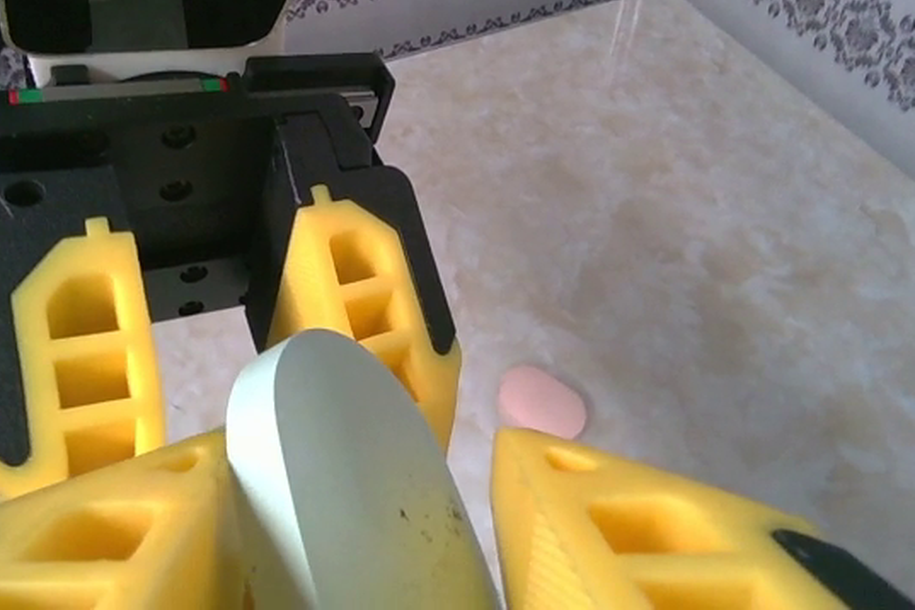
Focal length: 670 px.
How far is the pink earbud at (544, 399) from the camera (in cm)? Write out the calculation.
Actual size ~ 5.7 cm
Opposite edges: (497, 390), (587, 409)
Size in the image = sqrt((587 - 497)**2 + (409 - 390)**2) = 92 px
Distance = focal length * actual size / size in the image = 670 * 5.7 / 92 = 41.5 cm
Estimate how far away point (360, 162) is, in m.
0.14
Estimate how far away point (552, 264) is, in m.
0.53
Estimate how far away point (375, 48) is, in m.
0.78
